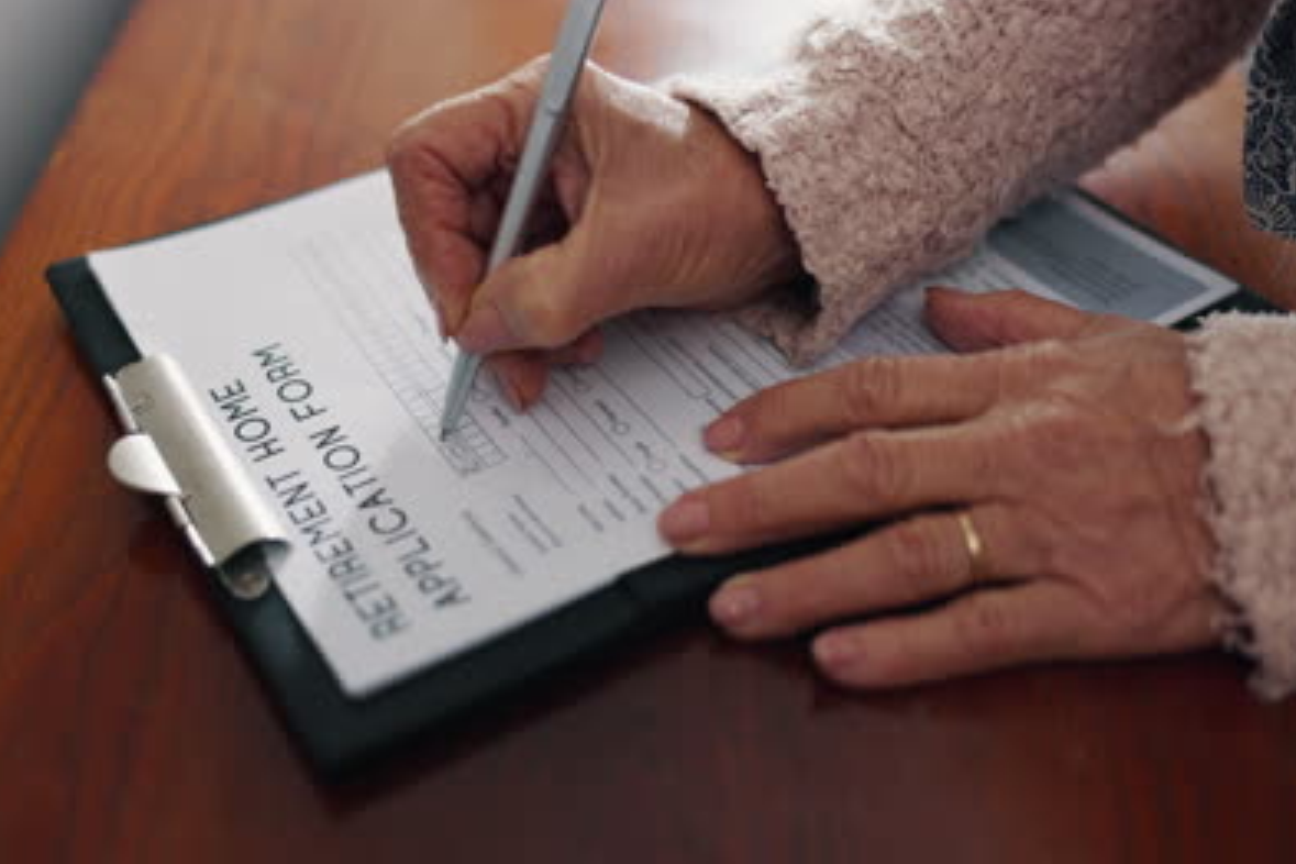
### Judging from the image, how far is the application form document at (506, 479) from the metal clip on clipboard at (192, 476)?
Roughly 8.8 cm in a straight line.

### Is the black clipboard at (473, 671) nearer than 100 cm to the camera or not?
yes

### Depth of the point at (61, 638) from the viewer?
Estimated at 45.5 cm.

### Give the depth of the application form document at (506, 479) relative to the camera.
48.7 cm, roughly.

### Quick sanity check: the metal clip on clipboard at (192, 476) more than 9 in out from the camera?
yes

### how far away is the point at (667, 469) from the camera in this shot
I'd say 49.1 cm.

